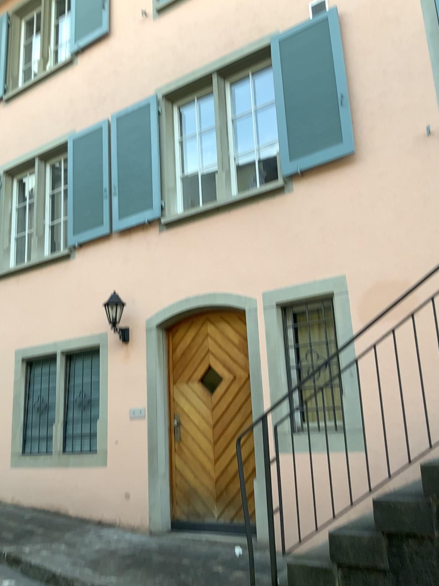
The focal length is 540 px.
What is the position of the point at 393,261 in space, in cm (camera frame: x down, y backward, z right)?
(-25, -430, 138)

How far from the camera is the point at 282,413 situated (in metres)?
4.61

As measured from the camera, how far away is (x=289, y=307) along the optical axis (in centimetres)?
489

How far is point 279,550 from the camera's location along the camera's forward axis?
329 cm

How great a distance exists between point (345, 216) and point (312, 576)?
9.11ft

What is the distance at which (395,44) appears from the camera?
14.8 ft

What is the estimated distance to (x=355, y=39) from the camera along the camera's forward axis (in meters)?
4.70

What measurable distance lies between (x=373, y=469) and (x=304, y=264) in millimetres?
1761

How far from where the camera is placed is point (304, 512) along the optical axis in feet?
14.1

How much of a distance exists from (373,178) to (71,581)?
389cm

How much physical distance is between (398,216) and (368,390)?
1412 mm

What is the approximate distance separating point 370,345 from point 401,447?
0.79 metres

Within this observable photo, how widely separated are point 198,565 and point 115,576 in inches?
24.4

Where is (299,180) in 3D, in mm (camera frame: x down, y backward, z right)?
(-1011, -4880, 725)

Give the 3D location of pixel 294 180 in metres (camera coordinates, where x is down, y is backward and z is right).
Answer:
(-1.01, -4.90, 0.68)

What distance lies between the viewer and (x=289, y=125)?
4.89 meters

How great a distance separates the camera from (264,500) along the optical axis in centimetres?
340

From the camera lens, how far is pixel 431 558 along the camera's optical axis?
8.97 ft
